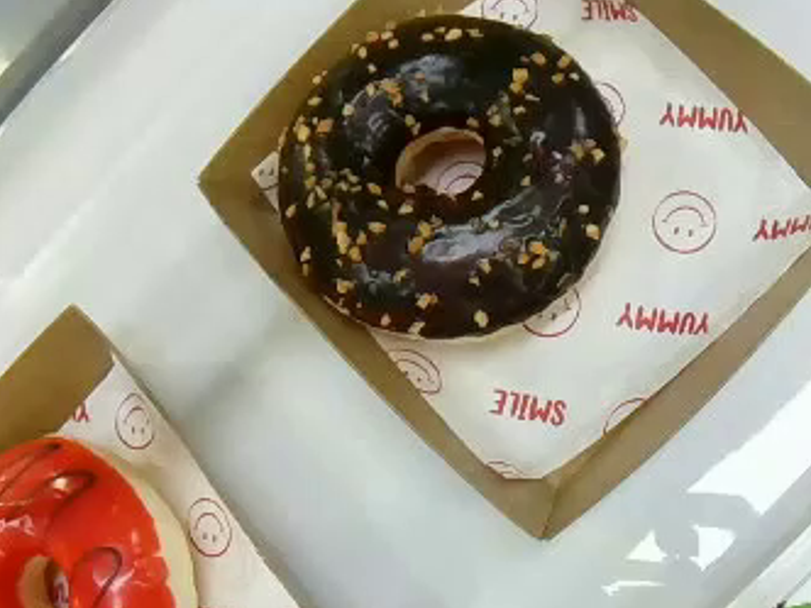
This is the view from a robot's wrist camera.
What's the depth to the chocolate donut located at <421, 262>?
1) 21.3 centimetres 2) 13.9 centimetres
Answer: 1)
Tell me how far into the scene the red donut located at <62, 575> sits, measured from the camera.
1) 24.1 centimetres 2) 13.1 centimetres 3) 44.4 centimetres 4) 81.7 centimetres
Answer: 1)
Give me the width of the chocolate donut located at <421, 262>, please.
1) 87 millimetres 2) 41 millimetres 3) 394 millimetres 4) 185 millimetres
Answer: 1)
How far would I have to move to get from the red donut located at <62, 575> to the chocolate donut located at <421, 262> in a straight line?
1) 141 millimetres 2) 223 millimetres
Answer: 1)
